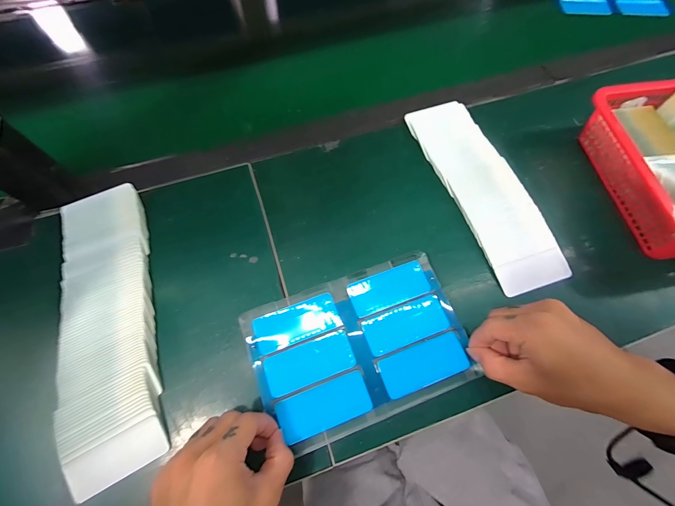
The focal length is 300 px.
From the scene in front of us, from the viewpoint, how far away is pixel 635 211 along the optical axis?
13.84 inches

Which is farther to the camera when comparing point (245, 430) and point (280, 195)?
point (280, 195)

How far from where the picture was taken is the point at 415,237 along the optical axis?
34.4 centimetres

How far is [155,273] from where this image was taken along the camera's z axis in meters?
0.329

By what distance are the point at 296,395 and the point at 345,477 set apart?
25.2 centimetres

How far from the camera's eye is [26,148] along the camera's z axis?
302 millimetres

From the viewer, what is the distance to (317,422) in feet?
0.859

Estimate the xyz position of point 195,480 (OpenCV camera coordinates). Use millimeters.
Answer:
(-90, 145, 189)

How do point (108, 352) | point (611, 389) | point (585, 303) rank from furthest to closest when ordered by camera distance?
point (585, 303), point (108, 352), point (611, 389)

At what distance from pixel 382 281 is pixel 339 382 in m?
0.107

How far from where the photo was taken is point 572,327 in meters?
0.221

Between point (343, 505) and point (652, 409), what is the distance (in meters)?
0.377

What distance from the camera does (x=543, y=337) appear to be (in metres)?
0.217

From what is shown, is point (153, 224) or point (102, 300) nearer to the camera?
point (102, 300)

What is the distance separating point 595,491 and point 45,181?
74.7 cm

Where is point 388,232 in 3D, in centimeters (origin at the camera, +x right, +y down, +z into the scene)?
(6.0, -2.4, 34.7)

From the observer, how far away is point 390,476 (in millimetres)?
450

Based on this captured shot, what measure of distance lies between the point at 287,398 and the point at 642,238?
439mm

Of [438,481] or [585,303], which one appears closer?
[585,303]

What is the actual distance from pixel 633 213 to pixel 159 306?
0.554 meters

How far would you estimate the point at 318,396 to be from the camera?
272 mm

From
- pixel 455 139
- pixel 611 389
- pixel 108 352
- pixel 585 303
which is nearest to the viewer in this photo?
pixel 611 389

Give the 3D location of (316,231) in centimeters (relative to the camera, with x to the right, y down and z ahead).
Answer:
(-2.5, -2.5, 35.2)
